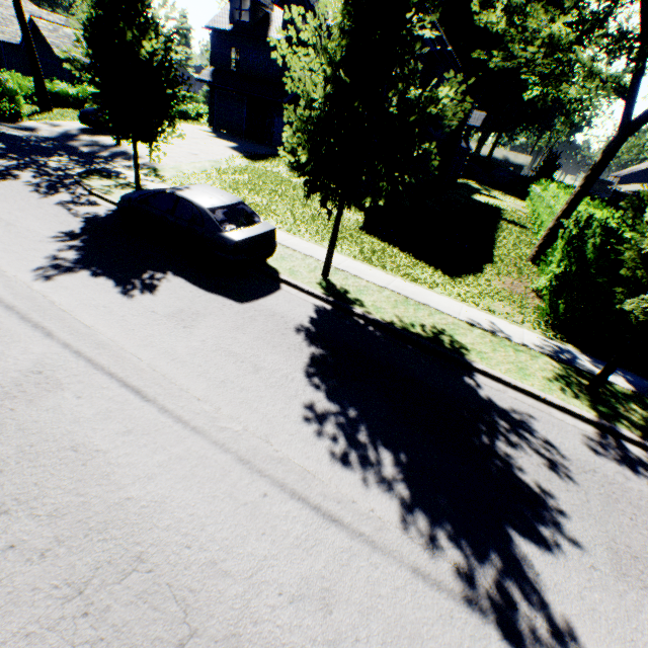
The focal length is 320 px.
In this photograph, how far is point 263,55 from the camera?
24.9 metres

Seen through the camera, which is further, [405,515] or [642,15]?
[642,15]

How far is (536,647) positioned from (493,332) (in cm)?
685

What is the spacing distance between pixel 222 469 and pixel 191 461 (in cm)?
40

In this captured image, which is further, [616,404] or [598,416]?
[616,404]

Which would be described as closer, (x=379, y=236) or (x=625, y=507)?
(x=625, y=507)

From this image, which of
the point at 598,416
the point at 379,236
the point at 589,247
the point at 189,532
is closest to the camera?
the point at 189,532

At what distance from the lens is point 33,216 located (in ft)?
29.5

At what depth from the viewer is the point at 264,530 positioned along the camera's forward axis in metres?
3.65

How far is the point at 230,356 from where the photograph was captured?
5.92 m

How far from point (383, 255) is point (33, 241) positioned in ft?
34.1

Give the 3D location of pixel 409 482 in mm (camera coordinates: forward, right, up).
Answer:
(4551, 1202, -2226)

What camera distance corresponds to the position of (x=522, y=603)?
3.59m

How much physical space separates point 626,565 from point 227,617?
197 inches

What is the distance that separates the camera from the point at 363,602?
329cm

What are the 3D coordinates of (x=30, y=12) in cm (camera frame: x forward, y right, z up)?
(3438, -3110, 3303)

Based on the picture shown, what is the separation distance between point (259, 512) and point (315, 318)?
4.60 metres

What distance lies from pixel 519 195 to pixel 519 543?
1722 inches

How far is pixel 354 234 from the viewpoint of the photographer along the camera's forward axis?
45.4 ft

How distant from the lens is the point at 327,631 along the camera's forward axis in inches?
120

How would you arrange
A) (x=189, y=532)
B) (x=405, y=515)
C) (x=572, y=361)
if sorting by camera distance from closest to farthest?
(x=189, y=532) → (x=405, y=515) → (x=572, y=361)

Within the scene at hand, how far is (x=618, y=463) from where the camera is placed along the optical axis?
5.80 metres

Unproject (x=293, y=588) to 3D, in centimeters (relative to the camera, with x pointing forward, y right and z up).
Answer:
(326, -31, -266)
